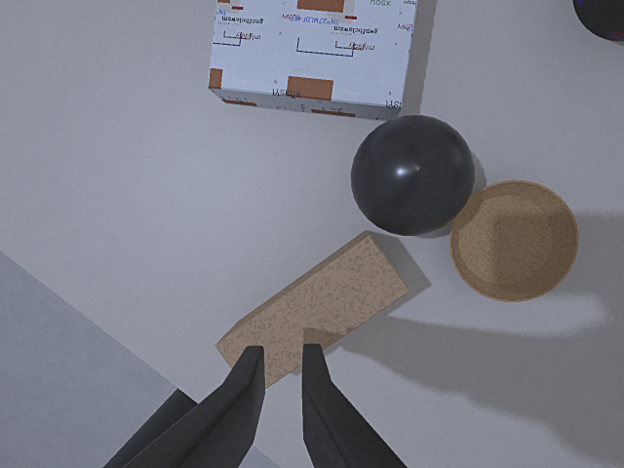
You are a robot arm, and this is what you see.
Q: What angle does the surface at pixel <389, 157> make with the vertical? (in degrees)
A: 60
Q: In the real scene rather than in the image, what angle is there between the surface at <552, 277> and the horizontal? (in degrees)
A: 56
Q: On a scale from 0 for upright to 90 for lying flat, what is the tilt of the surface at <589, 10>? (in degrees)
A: 10
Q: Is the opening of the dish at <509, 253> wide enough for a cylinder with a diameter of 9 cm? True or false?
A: false
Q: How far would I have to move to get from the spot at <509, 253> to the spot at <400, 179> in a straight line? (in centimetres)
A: 9
